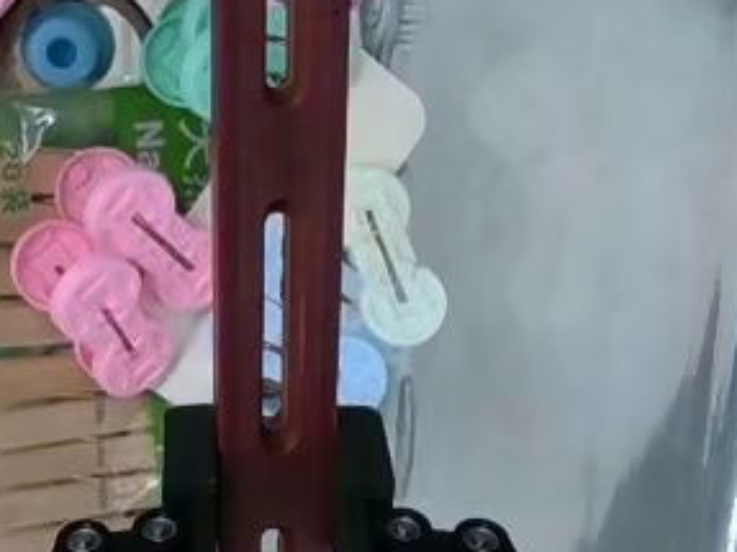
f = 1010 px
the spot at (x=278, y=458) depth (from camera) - 16 cm
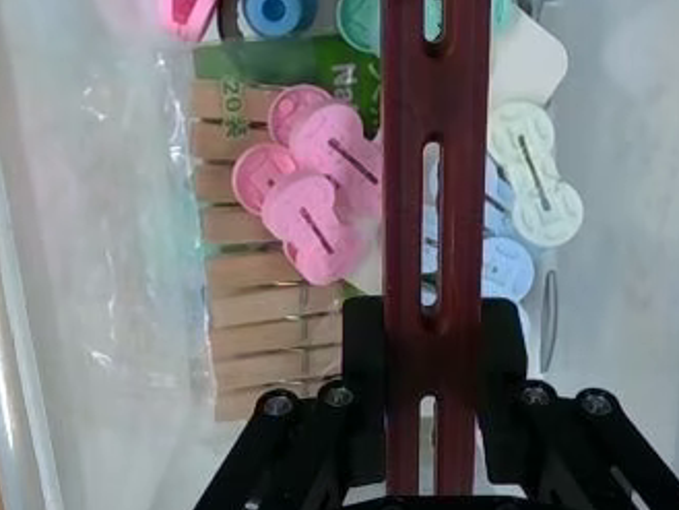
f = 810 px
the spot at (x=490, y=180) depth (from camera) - 32 cm
